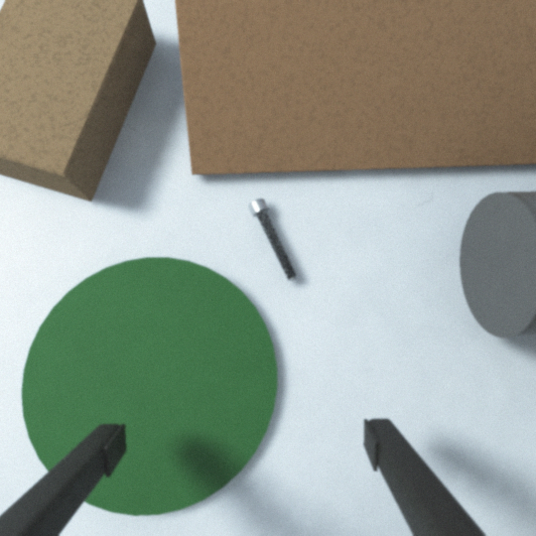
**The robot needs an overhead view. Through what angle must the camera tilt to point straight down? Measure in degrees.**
about 12°

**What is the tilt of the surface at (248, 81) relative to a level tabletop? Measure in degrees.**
about 36°

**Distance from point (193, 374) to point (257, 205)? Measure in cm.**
about 7 cm

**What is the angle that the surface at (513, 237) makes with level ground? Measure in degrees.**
about 90°

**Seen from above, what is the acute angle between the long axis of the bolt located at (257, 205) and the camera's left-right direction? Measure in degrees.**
about 65°

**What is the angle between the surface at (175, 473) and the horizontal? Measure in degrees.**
about 0°

